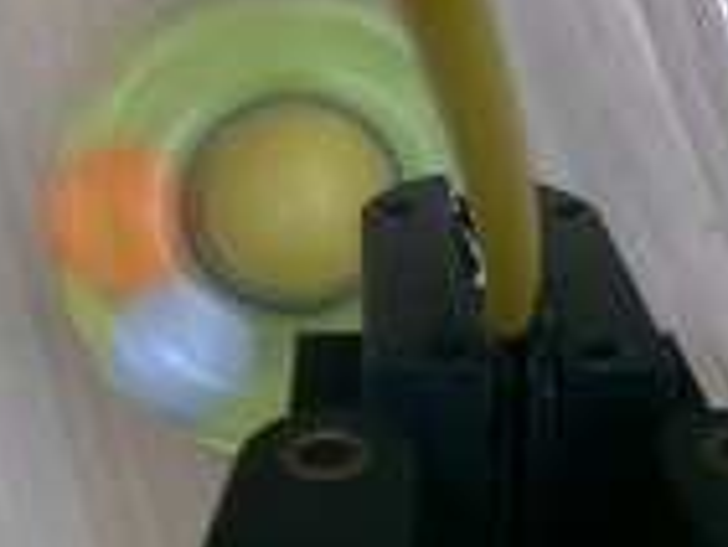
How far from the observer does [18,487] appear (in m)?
0.241

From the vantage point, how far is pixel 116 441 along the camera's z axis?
24.3cm

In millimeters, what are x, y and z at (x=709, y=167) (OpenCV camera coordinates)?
(81, -25, 262)

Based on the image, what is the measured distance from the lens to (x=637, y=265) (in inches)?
10.18

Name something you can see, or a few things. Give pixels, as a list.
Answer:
- yellow ball [286,203]
- orange ball [105,214]

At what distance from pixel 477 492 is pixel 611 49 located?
197 millimetres

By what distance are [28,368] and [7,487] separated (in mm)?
25

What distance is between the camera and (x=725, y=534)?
0.065 m

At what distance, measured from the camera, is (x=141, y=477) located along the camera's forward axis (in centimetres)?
24.4

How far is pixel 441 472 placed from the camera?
82 millimetres

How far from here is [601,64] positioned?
0.259 m

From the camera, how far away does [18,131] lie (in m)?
0.241

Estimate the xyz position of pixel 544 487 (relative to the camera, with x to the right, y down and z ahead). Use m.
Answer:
(0.013, 0.015, 0.082)
